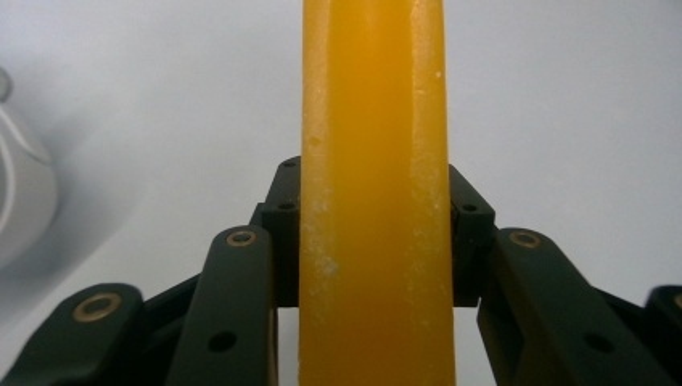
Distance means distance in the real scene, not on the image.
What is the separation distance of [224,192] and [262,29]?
10.8cm

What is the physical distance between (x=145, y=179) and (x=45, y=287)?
0.073 meters

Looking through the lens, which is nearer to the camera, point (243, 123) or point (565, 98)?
point (243, 123)

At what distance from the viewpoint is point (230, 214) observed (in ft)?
0.644

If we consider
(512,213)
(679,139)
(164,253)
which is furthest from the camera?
(679,139)

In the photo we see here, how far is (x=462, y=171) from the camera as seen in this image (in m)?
0.216

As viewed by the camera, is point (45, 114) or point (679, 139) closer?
point (45, 114)

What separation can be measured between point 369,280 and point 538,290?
1.22 inches

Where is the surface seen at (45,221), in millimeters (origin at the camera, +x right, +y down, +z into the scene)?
(-137, 13, 161)

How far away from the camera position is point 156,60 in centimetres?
20.9

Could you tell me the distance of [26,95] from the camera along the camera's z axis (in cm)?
19.6

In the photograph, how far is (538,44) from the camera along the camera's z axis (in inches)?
9.38

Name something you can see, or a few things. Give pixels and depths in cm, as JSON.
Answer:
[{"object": "orange slab", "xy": [373, 161], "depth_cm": 7.5}]

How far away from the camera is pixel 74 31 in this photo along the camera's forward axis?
0.207 m

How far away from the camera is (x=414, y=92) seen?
3.02 inches

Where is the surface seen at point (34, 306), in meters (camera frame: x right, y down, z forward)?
(-0.155, 0.058, 0.176)

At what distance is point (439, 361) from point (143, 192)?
182mm

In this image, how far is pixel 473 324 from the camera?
0.653 ft
